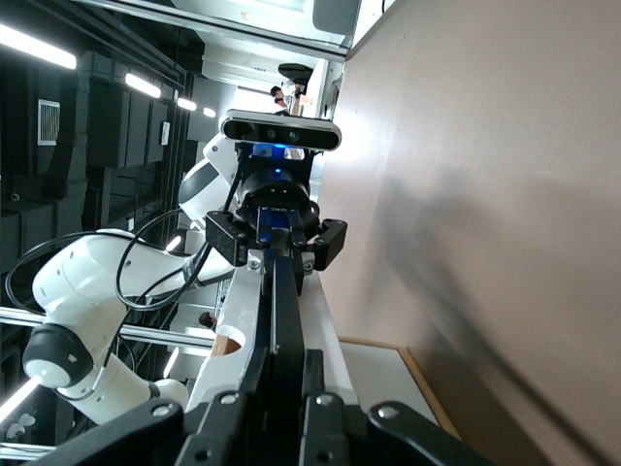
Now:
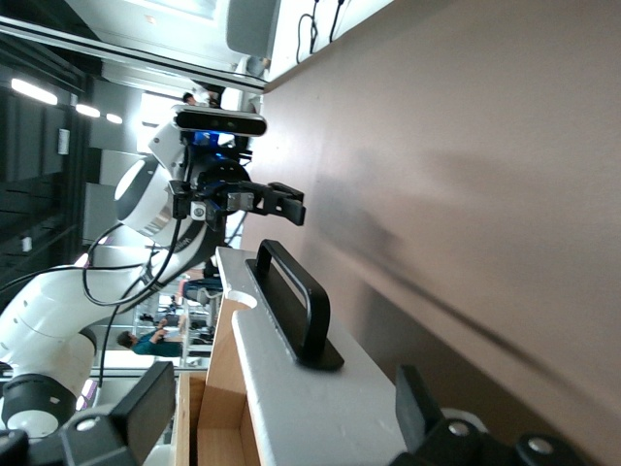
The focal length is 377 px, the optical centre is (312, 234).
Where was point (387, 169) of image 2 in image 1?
[488, 81]
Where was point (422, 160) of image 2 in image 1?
[545, 48]
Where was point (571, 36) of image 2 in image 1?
out of view
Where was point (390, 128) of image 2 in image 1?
[496, 29]
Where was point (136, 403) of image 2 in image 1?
on the gripper
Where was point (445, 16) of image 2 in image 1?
out of view
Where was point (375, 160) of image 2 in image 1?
[472, 78]
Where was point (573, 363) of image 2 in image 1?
out of view
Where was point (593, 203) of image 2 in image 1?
out of view
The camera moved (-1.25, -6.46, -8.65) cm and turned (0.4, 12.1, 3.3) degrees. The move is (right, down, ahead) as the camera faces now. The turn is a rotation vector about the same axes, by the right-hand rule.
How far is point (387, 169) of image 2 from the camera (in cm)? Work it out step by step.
In image 1: (488, 81)
Lens distortion: small
Without the rotation = (488, 81) rotated by (-0.4, -12.1, -3.3) degrees = (390, 87)
Shift in y = 87 - 169 = -82 px
Pixels from centre = 87 - 234 = -147 px
Depth = (focal length × move down - pixels from centre × move ahead) / shift = (377 × (-6.46) - (-147) × (-8.65)) / (-82) = (-2435.42 - 1271.55) / (-82) = -3706.97 / (-82) = 45.2 cm
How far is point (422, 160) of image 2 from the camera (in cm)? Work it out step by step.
In image 1: (545, 48)
Lens distortion: small
Without the rotation = (545, 48) rotated by (-0.4, -12.1, -3.3) degrees = (436, 59)
Shift in y = 59 - 160 = -101 px
Pixels from centre = 59 - 234 = -175 px
Depth = (focal length × move down - pixels from centre × move ahead) / shift = (377 × (-6.46) - (-175) × (-8.65)) / (-101) = (-2435.42 - 1513.75) / (-101) = -3949.17 / (-101) = 39.1 cm
